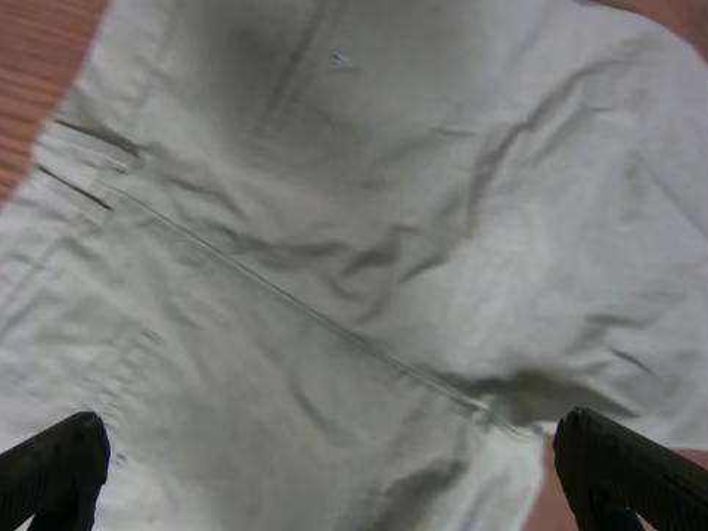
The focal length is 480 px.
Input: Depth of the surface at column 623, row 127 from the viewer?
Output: 13.5 in
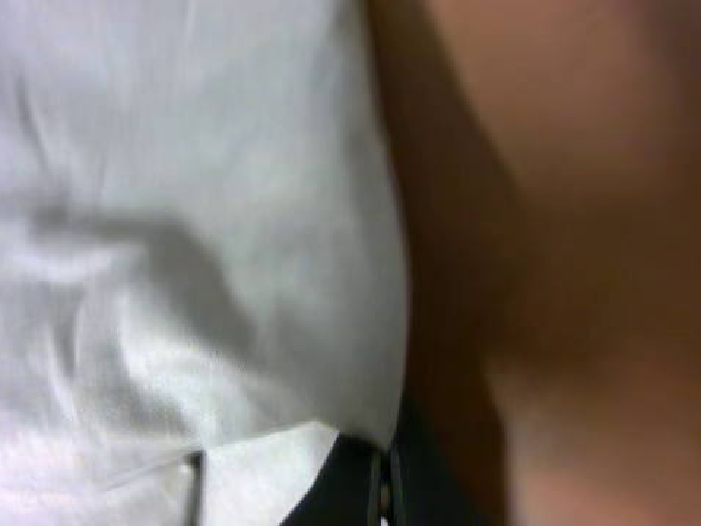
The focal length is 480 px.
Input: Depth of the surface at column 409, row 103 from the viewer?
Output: 5.3 in
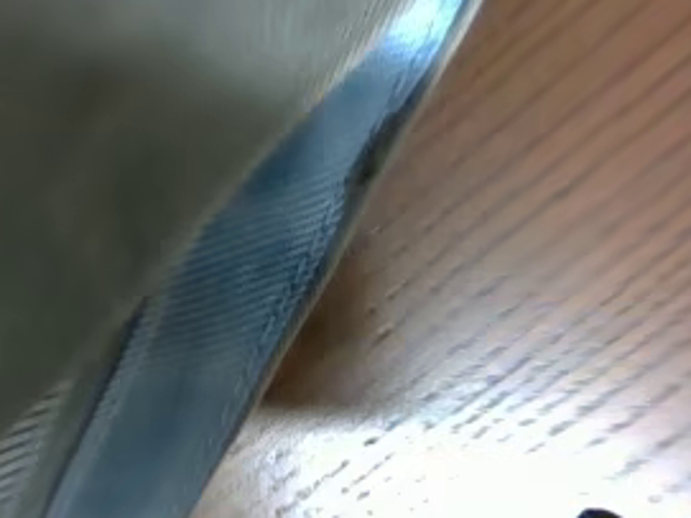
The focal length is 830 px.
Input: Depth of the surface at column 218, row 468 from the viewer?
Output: 5.4 in
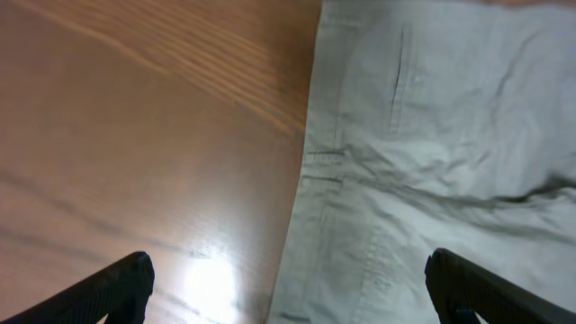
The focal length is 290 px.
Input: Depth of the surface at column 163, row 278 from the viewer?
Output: 14.0 in
